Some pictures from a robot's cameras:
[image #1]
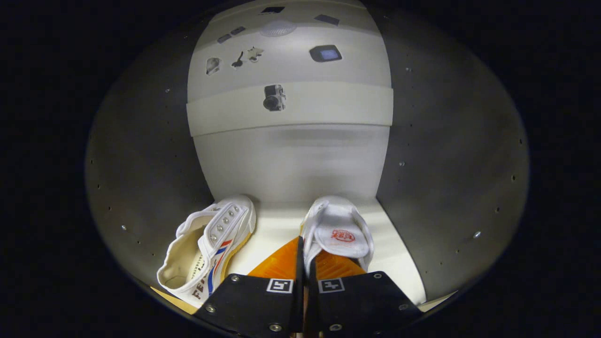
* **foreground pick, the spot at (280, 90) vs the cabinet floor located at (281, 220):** spot at (280, 90)
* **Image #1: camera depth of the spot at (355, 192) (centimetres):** 26.6
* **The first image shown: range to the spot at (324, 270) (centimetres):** 8.3
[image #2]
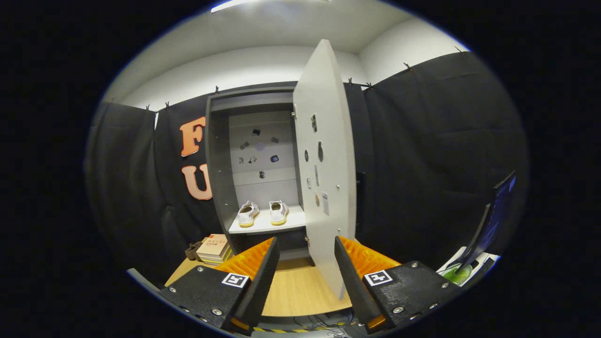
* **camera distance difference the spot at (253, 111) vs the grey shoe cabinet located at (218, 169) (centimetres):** 10.6
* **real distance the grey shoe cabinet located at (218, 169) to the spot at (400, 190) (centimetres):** 113.0
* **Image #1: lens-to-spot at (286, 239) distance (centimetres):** 19.7
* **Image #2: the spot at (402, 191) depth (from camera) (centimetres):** 94.3
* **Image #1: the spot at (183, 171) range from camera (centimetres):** 19.6
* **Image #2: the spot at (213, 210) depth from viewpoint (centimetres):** 93.3
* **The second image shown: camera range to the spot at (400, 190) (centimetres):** 95.7
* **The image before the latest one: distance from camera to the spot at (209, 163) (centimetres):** 23.4
